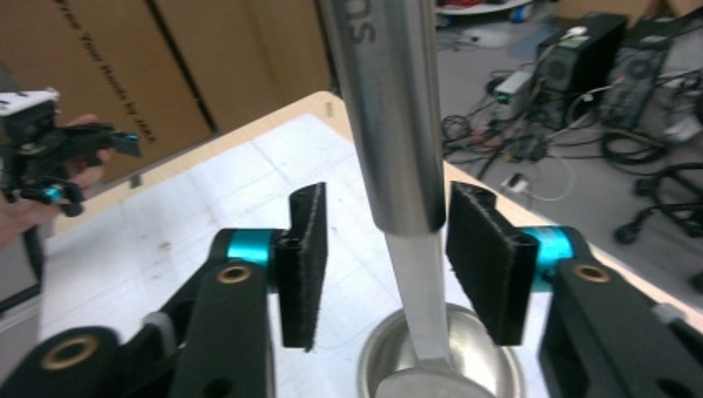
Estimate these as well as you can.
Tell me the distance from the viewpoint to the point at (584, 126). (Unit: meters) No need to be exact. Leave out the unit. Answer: 1.62
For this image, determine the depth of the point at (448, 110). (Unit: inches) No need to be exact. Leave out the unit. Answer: 75
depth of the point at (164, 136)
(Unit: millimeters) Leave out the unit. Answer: 1971
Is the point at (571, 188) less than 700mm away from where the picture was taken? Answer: No
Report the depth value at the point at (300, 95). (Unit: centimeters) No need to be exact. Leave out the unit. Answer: 219
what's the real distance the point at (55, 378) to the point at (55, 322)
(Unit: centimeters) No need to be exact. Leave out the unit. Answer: 55
